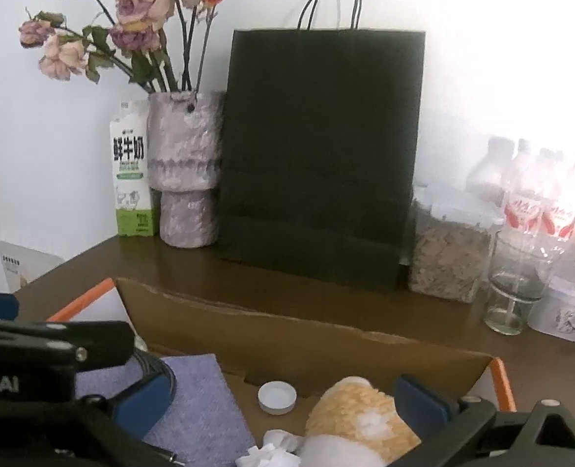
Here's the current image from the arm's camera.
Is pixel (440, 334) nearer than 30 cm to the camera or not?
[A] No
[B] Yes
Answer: A
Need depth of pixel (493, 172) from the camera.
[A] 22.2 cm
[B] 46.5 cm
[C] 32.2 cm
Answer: B
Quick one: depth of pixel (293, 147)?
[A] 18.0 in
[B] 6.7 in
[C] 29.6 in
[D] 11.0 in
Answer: A
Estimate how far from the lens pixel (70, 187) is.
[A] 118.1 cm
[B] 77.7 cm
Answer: B
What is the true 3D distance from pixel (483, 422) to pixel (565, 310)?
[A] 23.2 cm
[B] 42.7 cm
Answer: B
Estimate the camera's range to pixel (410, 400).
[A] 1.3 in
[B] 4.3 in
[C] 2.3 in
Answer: B
